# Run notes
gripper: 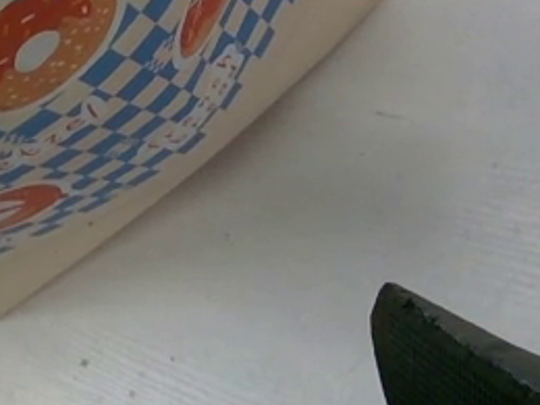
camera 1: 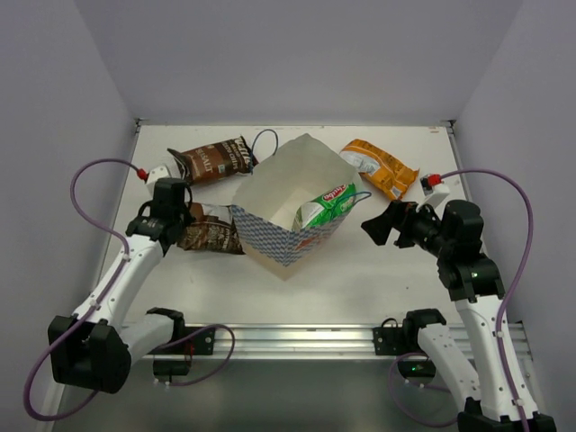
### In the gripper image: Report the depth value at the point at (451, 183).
~14.8 inches

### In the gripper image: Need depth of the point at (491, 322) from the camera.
~14.2 inches

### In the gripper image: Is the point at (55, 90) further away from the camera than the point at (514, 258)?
No

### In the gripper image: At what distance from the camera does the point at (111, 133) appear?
~10.8 inches

